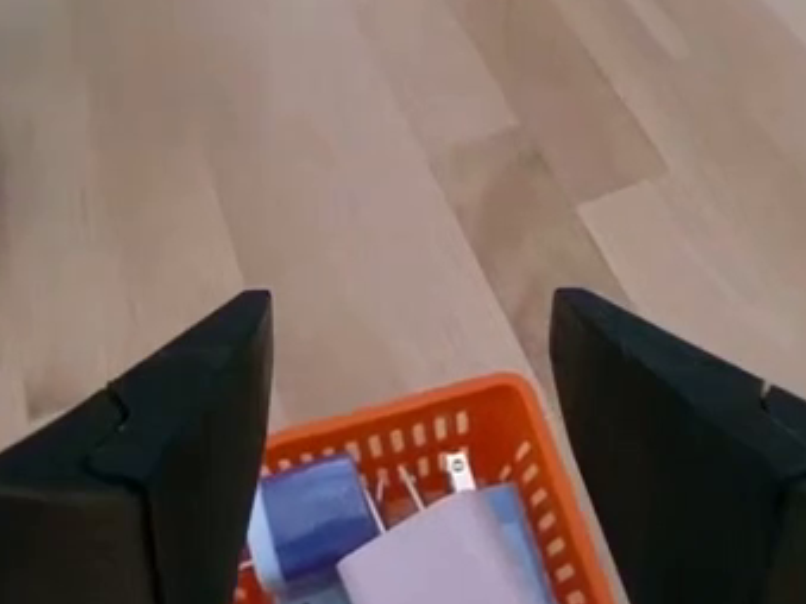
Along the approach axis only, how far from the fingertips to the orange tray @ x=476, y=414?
10.1 centimetres
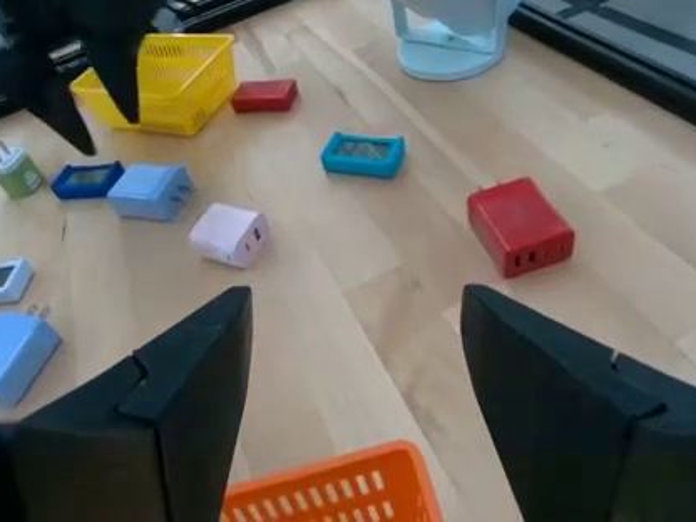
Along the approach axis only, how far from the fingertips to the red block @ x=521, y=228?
21.9 centimetres
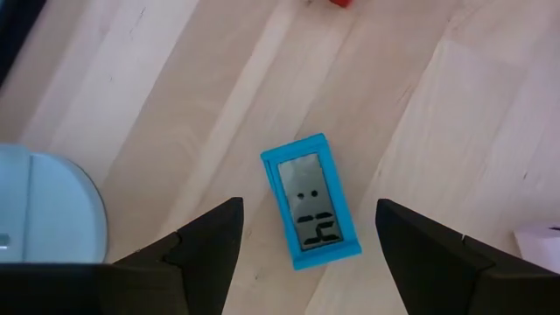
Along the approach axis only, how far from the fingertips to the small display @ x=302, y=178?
3.7 centimetres
